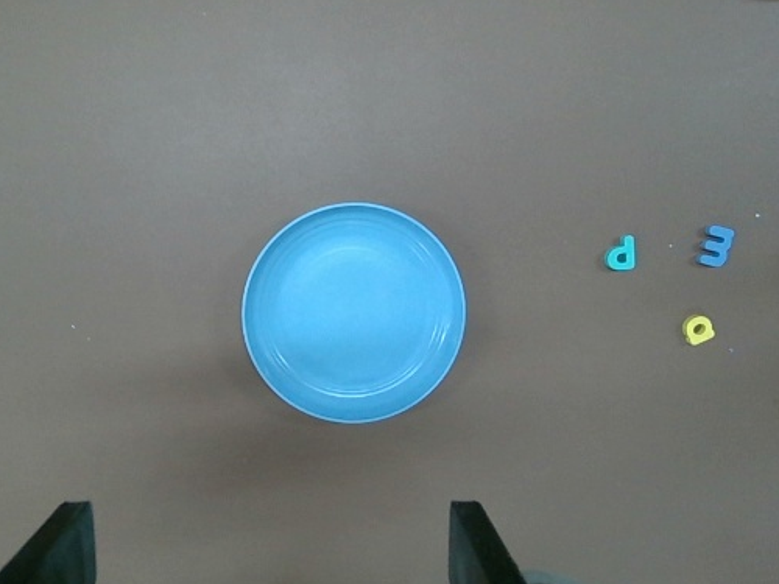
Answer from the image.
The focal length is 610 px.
Can you tell me the distance from the gripper's fingers to the blue plate at pixel (356, 310)? Tell me briefly.
Answer: 39.4 centimetres.
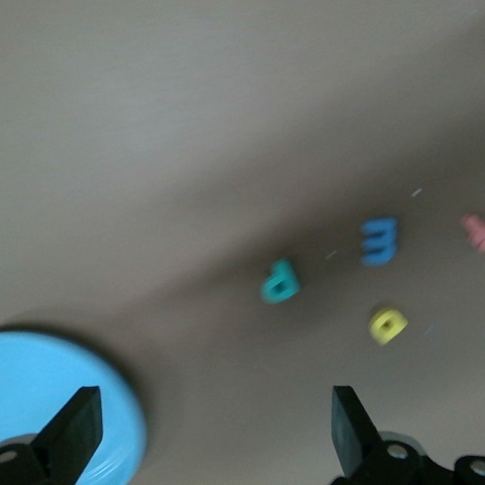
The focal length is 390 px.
Can you tell me the distance from the gripper's fingers to the blue plate at pixel (8, 394)? Tell me briefly.
Answer: 28.3 centimetres.
